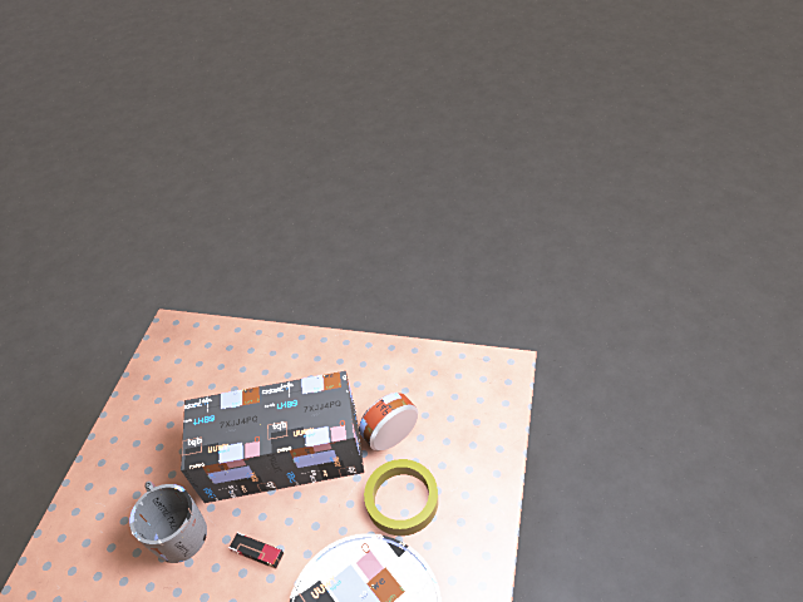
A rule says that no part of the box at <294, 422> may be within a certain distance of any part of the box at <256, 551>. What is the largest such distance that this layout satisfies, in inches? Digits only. 2.3
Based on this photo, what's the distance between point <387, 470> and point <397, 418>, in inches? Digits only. 2.9
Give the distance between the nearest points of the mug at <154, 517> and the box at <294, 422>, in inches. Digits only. 0.5
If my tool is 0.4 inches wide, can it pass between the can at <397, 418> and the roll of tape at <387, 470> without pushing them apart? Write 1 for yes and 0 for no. 1
